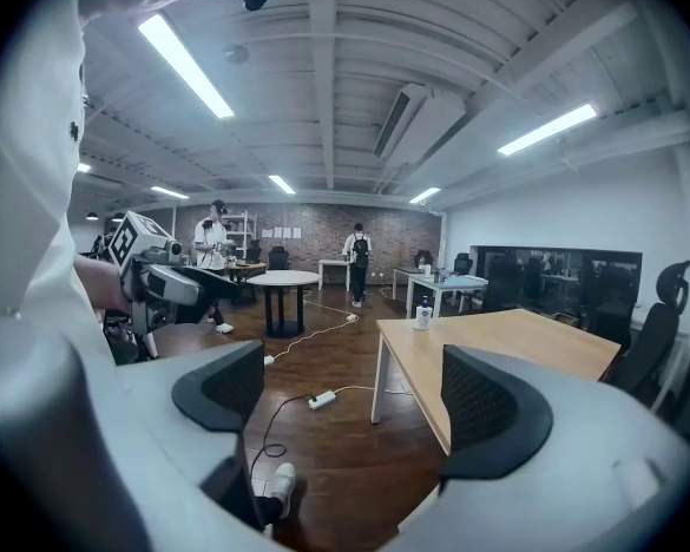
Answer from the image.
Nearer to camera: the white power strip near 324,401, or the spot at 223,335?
The white power strip near 324,401.

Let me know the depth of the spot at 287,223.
4.10 meters.

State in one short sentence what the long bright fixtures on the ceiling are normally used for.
They are used to light up the room.

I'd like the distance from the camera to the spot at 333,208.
4.03 meters.

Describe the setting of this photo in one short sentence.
It is an indoor office or workshop-like room with a dark wooden floor and a brick back wall.

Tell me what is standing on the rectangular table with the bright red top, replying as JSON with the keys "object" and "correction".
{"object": "a white bottle with a dark top", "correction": "The rectangular table's top is light wood-coloured, not bright red."}

